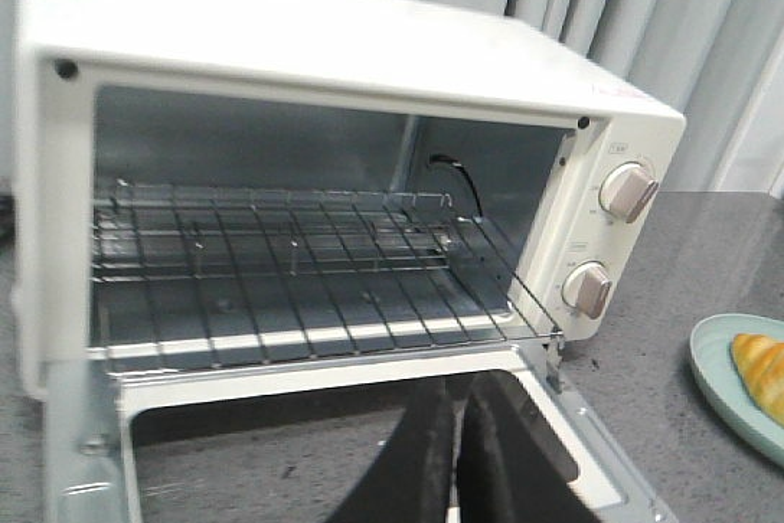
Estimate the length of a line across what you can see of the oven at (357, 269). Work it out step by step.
True span: about 35.0 cm
Endpoints: (18, 263), (619, 274)
Span in the image = sqrt((619 - 18)^2 + (274 - 263)^2) = 601 px
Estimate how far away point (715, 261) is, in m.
0.79
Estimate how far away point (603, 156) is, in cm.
42.8
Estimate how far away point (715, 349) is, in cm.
59.1
